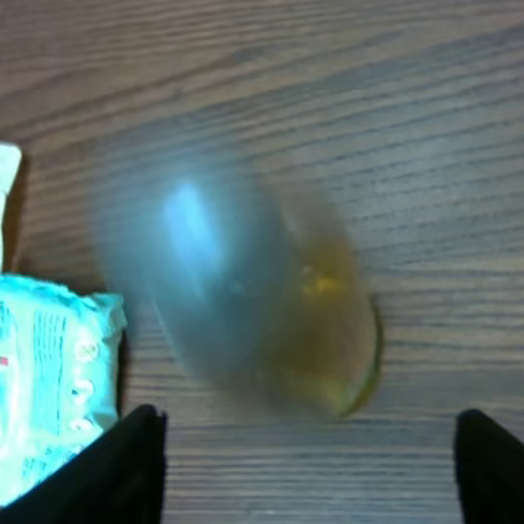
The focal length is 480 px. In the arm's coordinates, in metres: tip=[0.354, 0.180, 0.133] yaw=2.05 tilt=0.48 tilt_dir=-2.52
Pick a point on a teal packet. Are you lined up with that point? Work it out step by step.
Teal packet: pixel (38, 398)
Where the gripper would land: (345, 343)
Gap right in the image: about -0.143 m
Gap up in the image: about -0.026 m
Image right, in the arm's axes = (cos(yaw), sin(yaw)) = (cos(2.05), sin(2.05)) = (-0.461, 0.887)
Image up, in the arm's axes = (-sin(yaw), cos(yaw)) = (-0.887, -0.461)
Move = gap right * image right + gap up * image up = -0.143 * (-0.461, 0.887) + (-0.026) * (-0.887, -0.461) = (0.089, -0.115) m
New position = tip + move = (0.354, 0.180) + (0.089, -0.115) = (0.443, 0.065) m
Distance to move = sqrt(0.089^2 + (-0.115)^2) = 0.145 m
Lined up (within 0.02 m)? 0.145 >= 0.02, so no
